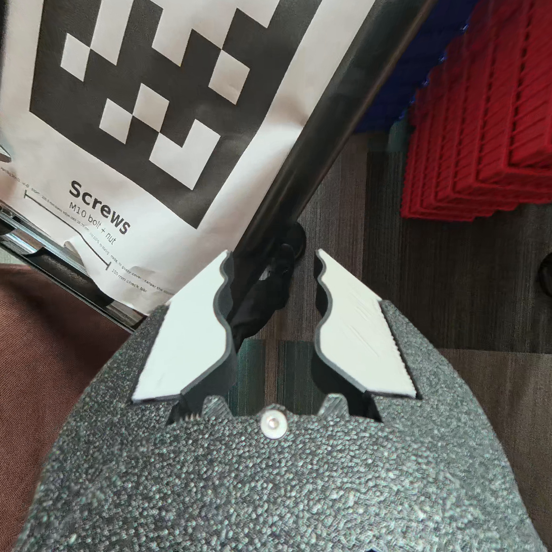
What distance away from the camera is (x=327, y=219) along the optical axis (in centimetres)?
112.1

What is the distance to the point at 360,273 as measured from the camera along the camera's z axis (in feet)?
3.66

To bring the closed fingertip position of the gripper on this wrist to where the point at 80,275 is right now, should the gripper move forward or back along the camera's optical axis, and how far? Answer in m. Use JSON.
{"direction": "forward", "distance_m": 0.034}

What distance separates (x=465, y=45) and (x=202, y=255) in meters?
1.07

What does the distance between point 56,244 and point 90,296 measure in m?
0.05

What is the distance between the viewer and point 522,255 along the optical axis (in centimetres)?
105.3

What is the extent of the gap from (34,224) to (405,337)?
257 millimetres

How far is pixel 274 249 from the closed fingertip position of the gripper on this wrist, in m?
0.004

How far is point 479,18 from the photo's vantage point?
2.127 ft

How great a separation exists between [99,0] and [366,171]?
1158mm

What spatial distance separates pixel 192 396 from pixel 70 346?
0.771 ft

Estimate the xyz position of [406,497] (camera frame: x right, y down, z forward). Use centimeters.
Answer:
(2.3, 4.0, 4.2)

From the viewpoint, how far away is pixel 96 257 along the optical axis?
0.550 ft

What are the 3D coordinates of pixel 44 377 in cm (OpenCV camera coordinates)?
(-19.3, 8.4, 19.3)

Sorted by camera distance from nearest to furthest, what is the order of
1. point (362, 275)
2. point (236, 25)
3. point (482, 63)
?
1. point (236, 25)
2. point (482, 63)
3. point (362, 275)

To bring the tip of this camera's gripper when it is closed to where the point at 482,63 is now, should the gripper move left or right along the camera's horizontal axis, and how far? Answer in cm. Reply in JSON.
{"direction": "right", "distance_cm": 57.7}

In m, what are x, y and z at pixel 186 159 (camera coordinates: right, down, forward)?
(-0.055, -0.072, 0.144)

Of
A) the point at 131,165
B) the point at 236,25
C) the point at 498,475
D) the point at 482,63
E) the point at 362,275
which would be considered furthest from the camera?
the point at 362,275

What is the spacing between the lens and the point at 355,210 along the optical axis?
110.8 centimetres

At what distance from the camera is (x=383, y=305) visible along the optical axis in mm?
92

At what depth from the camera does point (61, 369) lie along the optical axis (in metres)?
0.20

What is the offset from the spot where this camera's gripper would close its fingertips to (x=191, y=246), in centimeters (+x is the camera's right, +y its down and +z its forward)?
(-5.6, -0.6, 0.3)

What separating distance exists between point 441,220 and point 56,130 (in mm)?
1308

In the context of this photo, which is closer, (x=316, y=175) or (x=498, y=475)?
(x=498, y=475)

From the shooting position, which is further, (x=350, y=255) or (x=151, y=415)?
(x=350, y=255)

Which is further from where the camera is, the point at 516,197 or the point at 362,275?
the point at 362,275

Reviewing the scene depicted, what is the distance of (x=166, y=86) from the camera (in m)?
0.13
